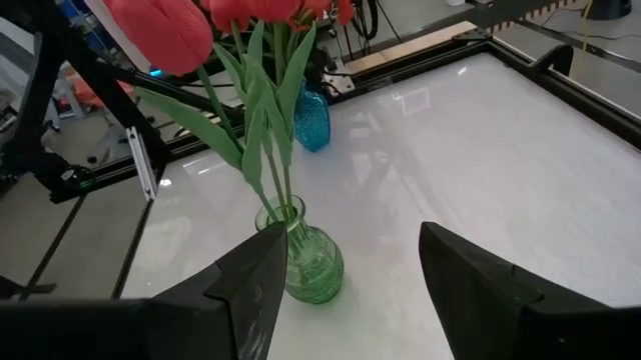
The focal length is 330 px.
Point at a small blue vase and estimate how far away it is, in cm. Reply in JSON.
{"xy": [312, 128], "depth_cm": 55.9}
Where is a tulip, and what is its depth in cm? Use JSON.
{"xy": [163, 24], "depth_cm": 13.8}
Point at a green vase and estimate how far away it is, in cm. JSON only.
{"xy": [314, 258], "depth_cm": 33.4}
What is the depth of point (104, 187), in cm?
78.6
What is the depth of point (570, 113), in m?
0.48
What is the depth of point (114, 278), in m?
0.50
